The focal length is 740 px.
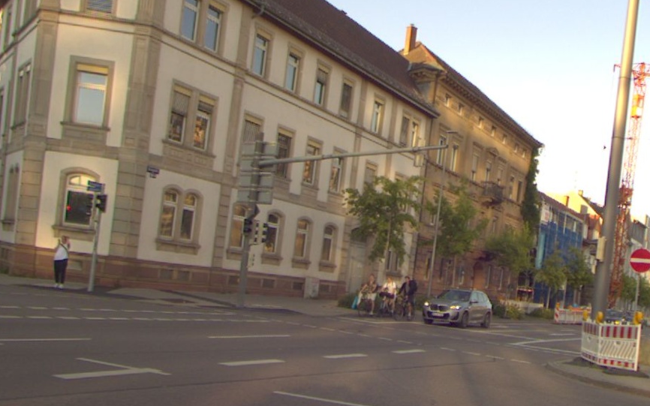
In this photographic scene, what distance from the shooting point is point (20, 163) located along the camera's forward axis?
2967 centimetres

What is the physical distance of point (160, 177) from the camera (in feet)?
96.7

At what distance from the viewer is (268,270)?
35.3 metres

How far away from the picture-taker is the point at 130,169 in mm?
28259

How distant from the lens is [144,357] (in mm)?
11225

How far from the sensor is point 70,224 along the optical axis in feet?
93.6

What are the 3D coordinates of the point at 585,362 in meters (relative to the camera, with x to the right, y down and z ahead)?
(6.71, 3.93, 18.18)

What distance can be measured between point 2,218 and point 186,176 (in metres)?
7.76

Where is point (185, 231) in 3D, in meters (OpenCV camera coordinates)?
(-5.54, 1.15, 30.71)

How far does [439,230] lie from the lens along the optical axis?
44.4 m

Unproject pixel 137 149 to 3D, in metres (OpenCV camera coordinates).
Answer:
(-6.71, -1.78, 28.43)

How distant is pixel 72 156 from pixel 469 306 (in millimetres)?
16345

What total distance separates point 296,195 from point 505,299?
22178 millimetres

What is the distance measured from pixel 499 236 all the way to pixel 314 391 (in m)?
53.0

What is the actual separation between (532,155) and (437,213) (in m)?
25.2

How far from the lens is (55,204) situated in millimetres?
28382

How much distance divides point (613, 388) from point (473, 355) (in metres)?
5.19

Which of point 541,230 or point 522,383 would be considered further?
point 541,230

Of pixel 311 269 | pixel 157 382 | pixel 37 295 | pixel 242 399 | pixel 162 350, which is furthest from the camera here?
pixel 311 269

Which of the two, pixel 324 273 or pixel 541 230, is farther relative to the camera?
pixel 541 230

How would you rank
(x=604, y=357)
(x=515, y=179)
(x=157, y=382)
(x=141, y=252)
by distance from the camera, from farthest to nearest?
(x=515, y=179) > (x=141, y=252) > (x=604, y=357) > (x=157, y=382)

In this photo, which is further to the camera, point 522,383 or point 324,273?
point 324,273

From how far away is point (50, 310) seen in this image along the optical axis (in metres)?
18.3
